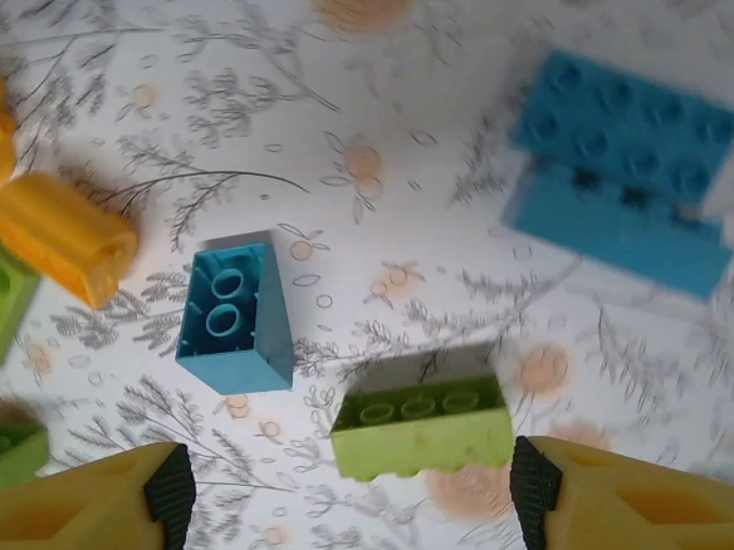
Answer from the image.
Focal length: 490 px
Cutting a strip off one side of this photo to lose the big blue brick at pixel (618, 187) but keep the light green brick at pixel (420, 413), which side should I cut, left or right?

right

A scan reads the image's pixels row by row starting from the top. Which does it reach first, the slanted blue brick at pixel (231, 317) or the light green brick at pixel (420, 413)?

the slanted blue brick

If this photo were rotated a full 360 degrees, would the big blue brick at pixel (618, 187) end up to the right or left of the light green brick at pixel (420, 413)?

right

